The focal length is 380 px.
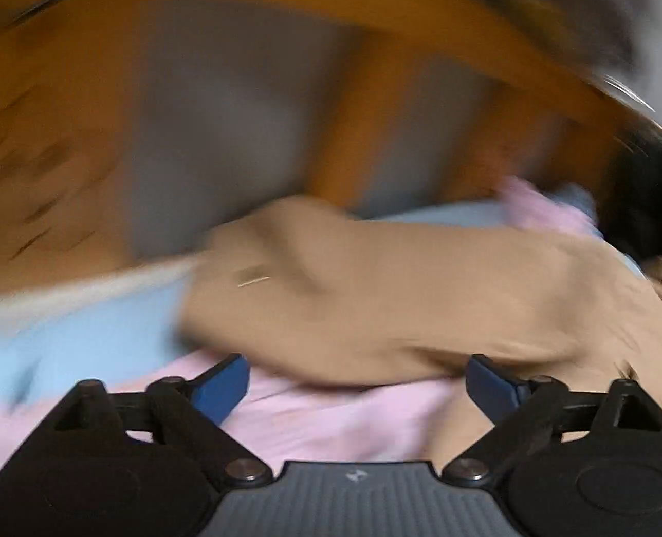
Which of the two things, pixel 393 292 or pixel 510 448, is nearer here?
pixel 510 448

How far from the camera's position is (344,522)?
47 millimetres

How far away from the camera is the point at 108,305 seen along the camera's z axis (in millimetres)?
199

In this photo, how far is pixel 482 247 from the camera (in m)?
0.314

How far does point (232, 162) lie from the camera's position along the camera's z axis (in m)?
0.243

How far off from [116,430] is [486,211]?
46.8 centimetres

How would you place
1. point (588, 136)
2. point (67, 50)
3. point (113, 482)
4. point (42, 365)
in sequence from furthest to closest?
point (588, 136)
point (42, 365)
point (67, 50)
point (113, 482)

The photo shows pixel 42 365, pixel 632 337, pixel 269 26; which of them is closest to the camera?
pixel 42 365

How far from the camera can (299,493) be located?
0.178 ft

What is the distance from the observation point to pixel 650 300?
37.8cm

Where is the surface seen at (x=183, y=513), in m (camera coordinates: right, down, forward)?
(-0.023, 0.037, 0.046)

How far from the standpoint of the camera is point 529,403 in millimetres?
79

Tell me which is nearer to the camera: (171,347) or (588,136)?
(171,347)

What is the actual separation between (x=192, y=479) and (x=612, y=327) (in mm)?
409

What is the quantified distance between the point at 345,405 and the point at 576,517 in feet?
0.481

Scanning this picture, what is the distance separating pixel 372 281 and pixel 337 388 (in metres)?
0.081

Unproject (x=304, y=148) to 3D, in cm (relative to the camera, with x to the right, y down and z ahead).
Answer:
(-2.0, -8.7, 26.9)

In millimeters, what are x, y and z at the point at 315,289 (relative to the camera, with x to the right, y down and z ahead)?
(-9, 12, 224)

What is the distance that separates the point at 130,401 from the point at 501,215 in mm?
468

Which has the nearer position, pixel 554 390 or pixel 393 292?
pixel 554 390

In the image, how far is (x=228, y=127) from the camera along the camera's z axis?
0.225 meters

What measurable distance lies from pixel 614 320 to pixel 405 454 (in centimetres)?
31.2

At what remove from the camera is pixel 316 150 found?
0.276m
